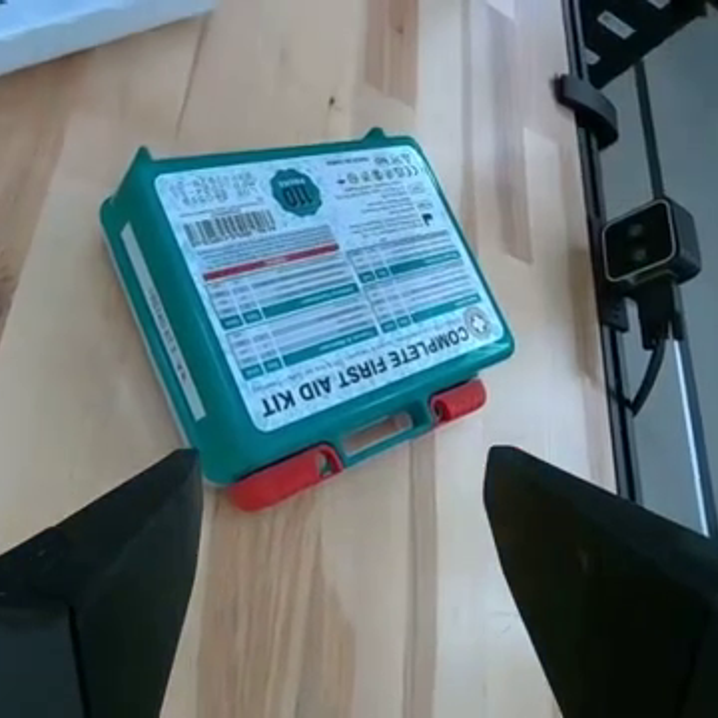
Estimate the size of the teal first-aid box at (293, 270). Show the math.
Actual size ≈ 13.0 cm
Edges: (239, 153), (378, 451)
Size in pixels = sqrt((378 - 239)^2 + (451 - 153)^2) = 329 px
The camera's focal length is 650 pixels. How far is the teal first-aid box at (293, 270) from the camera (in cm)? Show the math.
Distance = focal length * actual size / size in pixels = 650 * 13.0 / 329 = 25.7 cm
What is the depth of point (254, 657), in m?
0.234
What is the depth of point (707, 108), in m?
2.809
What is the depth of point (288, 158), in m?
0.256
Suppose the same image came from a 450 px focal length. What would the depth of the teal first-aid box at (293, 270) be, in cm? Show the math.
Distance = focal length * actual size / size in pixels = 450 * 13.0 / 329 = 17.8 cm
